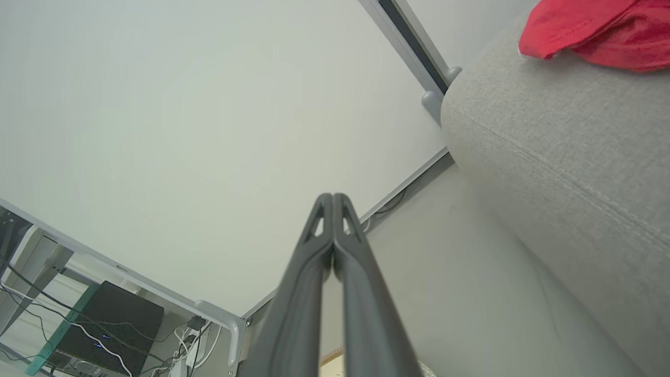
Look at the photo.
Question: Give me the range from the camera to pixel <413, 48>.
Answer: 24.2 inches

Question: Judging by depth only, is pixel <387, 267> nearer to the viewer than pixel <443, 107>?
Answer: No

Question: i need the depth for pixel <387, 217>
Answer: 33.9 inches

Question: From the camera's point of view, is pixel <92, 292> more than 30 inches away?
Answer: Yes

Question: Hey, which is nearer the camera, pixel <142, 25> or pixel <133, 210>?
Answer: Pixel <142, 25>

